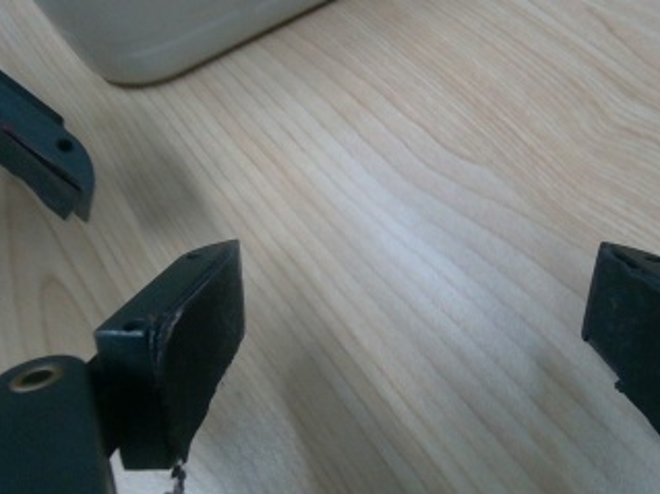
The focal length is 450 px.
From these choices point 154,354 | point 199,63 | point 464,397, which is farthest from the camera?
point 199,63

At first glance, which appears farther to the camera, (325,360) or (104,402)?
(325,360)

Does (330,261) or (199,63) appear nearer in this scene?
(330,261)

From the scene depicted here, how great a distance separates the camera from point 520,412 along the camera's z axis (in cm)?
10.4

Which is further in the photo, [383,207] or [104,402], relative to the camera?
[383,207]

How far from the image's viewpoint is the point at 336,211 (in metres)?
0.14

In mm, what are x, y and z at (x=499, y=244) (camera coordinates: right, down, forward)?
(50, -1, 128)

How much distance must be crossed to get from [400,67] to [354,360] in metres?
0.12

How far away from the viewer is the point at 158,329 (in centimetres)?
6.4

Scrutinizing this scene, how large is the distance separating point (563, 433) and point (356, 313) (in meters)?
0.06

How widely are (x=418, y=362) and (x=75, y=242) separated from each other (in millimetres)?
115

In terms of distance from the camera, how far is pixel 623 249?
81 millimetres

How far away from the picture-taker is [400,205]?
0.14 metres

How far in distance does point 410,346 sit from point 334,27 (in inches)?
5.70

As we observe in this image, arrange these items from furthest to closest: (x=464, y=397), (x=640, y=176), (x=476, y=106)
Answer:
1. (x=476, y=106)
2. (x=640, y=176)
3. (x=464, y=397)

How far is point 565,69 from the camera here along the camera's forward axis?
0.16 m

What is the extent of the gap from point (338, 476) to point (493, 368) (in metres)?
0.04

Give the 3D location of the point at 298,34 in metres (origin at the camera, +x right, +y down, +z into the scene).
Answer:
(-0.013, -0.092, 0.195)

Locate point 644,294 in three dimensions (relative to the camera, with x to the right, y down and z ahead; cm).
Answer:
(5.4, 0.8, 7.3)

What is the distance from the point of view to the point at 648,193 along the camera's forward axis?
5.06 inches

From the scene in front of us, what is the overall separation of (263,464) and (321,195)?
0.262ft

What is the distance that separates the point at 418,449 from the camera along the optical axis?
10.3 centimetres

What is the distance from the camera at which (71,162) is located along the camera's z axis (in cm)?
10.6
